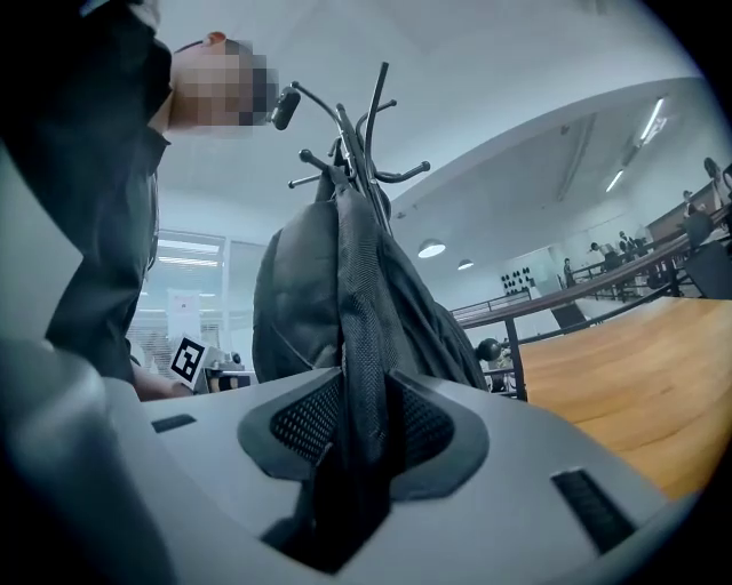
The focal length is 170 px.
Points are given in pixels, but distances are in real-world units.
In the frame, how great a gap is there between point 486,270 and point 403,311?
7325 mm

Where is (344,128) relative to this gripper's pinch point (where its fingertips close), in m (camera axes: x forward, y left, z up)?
(0.233, 0.050, 0.446)

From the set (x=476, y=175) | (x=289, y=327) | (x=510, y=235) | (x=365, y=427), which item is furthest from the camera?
(x=510, y=235)

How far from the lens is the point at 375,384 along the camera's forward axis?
0.294ft

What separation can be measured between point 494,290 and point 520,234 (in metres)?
2.38

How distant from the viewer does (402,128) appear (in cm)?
150.5

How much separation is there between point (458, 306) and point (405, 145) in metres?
6.21

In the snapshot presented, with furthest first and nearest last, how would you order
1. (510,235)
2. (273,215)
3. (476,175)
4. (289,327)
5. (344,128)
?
1. (510,235)
2. (476,175)
3. (273,215)
4. (344,128)
5. (289,327)

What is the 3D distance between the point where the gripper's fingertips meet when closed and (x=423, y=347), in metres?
0.05

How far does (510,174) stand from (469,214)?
1313 millimetres

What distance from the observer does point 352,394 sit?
89 mm

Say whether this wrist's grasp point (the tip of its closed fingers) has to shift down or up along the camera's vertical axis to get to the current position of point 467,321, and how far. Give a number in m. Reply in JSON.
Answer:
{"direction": "down", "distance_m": 0.187}

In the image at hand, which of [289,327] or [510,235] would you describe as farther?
[510,235]

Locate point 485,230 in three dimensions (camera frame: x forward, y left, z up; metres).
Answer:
(4.184, -3.279, 1.580)

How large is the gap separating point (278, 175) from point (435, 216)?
3.27 meters

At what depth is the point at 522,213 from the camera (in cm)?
353.0

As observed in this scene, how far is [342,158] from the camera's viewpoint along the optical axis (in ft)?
1.10

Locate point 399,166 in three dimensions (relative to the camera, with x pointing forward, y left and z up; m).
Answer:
(1.507, -0.315, 1.197)

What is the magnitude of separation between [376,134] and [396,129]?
1.009ft

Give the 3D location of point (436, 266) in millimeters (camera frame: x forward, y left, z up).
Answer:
(5592, -2299, 674)

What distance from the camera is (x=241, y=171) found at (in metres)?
1.67

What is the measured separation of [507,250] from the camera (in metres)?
5.00

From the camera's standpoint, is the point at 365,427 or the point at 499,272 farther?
the point at 499,272

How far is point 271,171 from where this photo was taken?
1.87 meters

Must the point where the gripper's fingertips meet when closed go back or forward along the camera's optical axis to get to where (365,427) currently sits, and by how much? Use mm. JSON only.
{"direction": "back", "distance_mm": 25}

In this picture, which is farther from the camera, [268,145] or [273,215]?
[273,215]

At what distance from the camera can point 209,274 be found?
5.030ft
